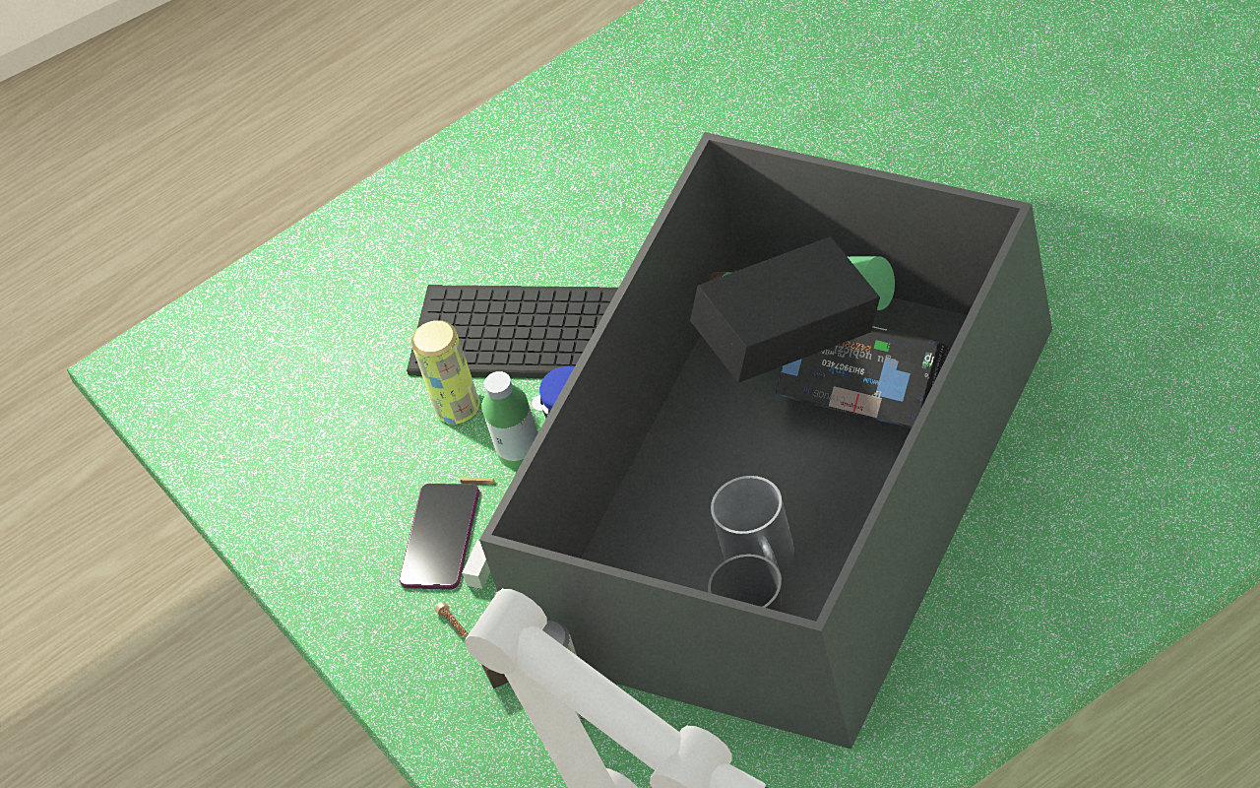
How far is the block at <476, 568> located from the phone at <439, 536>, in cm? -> About 8 centimetres
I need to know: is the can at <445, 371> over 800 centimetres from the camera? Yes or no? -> No
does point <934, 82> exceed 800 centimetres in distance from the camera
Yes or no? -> No
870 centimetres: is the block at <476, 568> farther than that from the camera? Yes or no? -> No
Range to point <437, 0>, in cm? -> About 647 centimetres
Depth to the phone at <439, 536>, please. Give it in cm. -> About 481 centimetres
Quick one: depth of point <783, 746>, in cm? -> About 456 centimetres
